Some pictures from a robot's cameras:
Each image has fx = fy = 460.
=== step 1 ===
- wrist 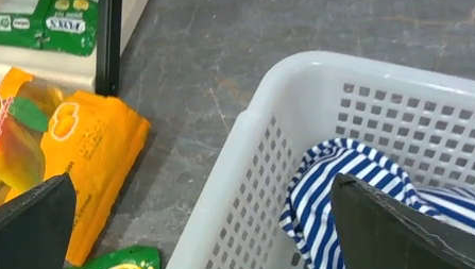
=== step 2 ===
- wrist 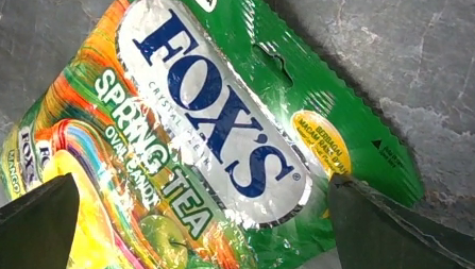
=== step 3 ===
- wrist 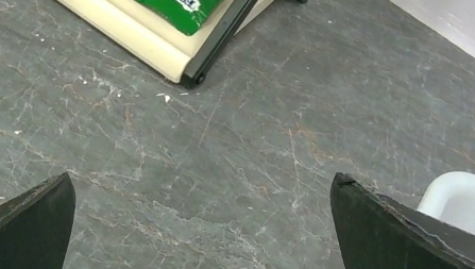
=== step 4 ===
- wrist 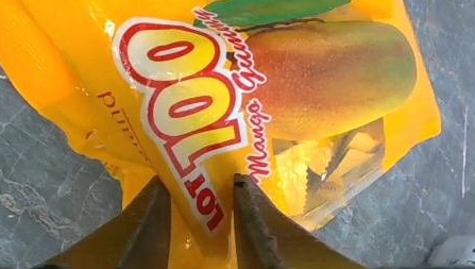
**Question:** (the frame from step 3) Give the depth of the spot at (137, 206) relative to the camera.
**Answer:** Approx. 13.2 inches

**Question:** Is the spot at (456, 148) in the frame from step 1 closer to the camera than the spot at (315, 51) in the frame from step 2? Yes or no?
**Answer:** No

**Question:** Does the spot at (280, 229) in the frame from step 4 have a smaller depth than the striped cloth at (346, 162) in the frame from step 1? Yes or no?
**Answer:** Yes

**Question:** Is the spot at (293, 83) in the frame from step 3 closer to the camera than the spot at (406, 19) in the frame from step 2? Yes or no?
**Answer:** No

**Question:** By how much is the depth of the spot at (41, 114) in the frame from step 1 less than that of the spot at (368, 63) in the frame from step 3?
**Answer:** 6.7 inches

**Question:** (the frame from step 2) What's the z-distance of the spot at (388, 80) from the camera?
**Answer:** Approx. 5.9 inches

